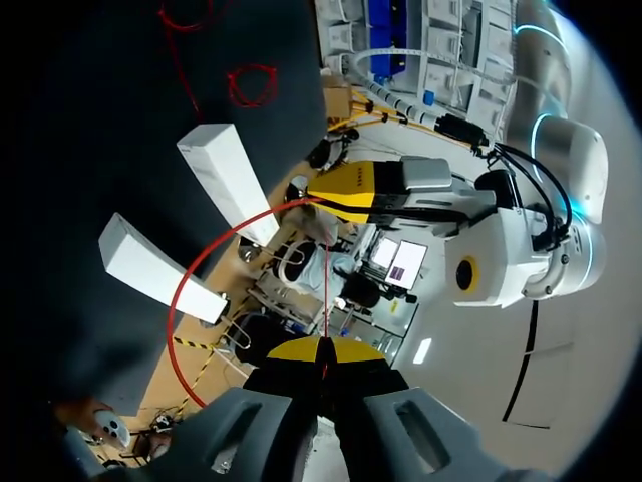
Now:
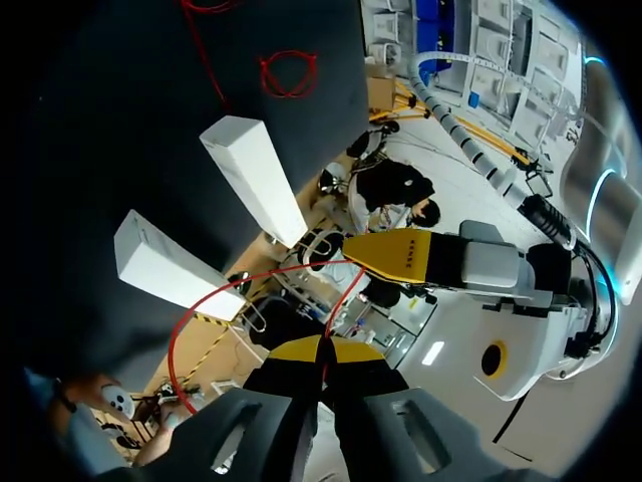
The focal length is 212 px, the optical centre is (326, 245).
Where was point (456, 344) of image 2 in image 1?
[443, 339]
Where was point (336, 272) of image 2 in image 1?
[312, 279]
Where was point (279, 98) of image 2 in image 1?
[245, 108]
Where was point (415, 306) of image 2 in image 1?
[397, 309]
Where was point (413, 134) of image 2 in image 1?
[373, 138]
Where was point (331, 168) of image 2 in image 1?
[296, 181]
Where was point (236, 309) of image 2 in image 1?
[218, 310]
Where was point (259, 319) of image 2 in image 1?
[243, 337]
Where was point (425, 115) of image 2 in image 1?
[383, 120]
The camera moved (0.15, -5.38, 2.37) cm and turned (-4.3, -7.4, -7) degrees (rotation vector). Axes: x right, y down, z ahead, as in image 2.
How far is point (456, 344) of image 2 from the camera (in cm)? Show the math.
Match in image 1: (443, 339)
Lens distortion: too large to triangulate
Estimated depth ~ 291.3 cm
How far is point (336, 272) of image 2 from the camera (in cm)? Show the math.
Match in image 1: (312, 279)
Lens distortion: small
With the camera's turn undone = (312, 279) rotated by (4.3, 7.4, 7) degrees = (336, 263)
Shift in y = 263 - 272 = -9 px, too small to triangulate
Estimated depth ~ 134.8 cm
